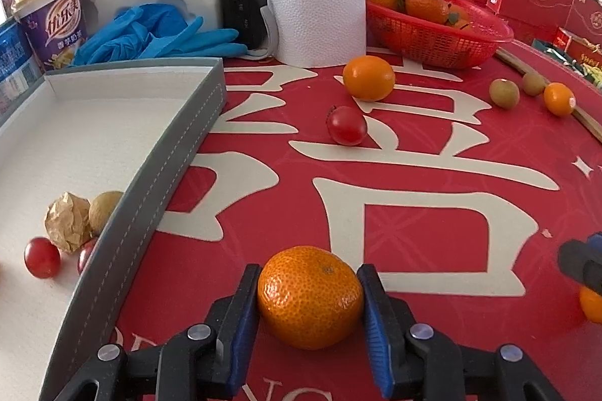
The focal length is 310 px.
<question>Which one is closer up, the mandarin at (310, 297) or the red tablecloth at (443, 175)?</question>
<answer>mandarin</answer>
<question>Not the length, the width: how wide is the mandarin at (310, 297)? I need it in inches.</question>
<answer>1.3</answer>
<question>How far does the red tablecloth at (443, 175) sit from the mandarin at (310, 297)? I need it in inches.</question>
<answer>4.7</answer>
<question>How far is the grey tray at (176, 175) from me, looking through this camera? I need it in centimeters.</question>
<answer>15.7</answer>
